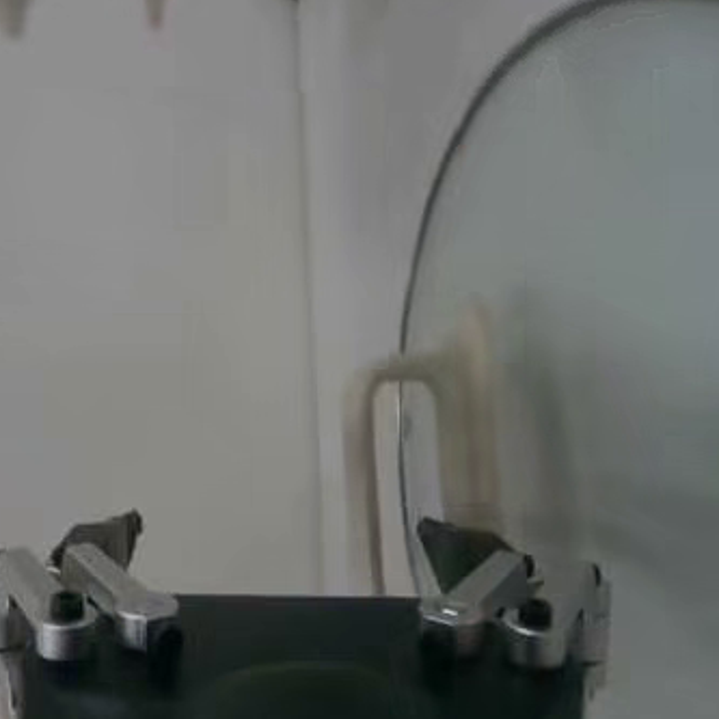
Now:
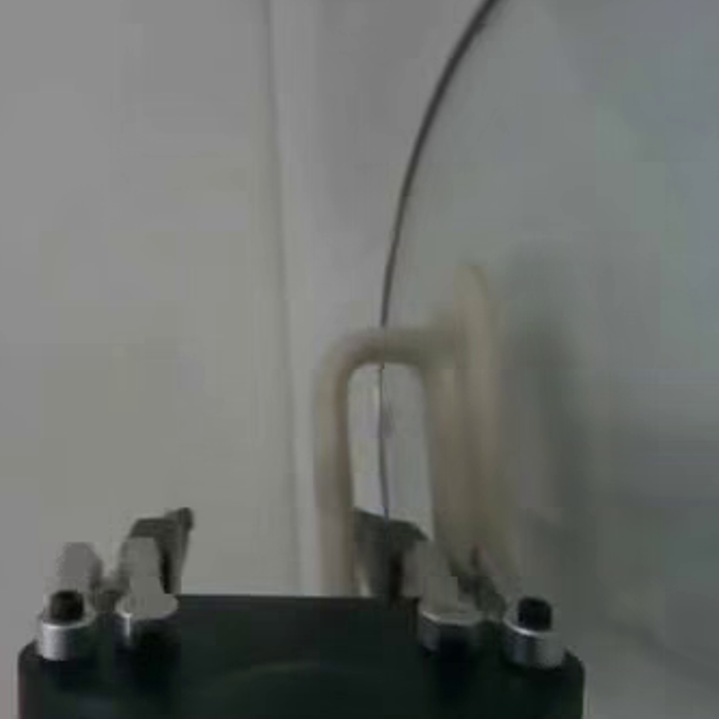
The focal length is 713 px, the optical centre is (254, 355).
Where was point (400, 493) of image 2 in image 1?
[418, 493]
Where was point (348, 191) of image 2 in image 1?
[373, 218]
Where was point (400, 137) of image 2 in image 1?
[421, 176]
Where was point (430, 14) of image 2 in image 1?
[449, 74]
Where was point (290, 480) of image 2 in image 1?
[314, 481]
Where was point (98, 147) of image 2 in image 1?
[138, 169]
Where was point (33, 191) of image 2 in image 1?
[78, 209]
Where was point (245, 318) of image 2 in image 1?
[273, 329]
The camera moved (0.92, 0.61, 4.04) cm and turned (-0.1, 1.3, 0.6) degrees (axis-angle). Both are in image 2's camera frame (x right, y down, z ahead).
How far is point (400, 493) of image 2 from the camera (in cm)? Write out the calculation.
Same point in image 1: (418, 493)
Lens distortion: small
Without the rotation = (418, 493) rotated by (0.1, -1.3, -0.6) degrees = (402, 489)
Parallax in y = 489 − 493 = -4 px, too small to triangulate
Estimated depth ≈ 33.8 cm
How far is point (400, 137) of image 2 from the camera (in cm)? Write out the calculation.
Same point in image 1: (421, 176)
Lens distortion: small
Without the rotation = (421, 176) rotated by (0.1, -1.3, -0.6) degrees = (402, 174)
Parallax in y = 174 − 137 = 37 px
Pixels from centre = 174 − 355 = -181 px
Depth = (focal length × move down − pixels from centre × move ahead) / parallax = (713 × 0.61 − (-181) × 4.04) / 37 = (434.93 − (-731.24)) / 37 = 1166.17 / 37 = 31.5 cm
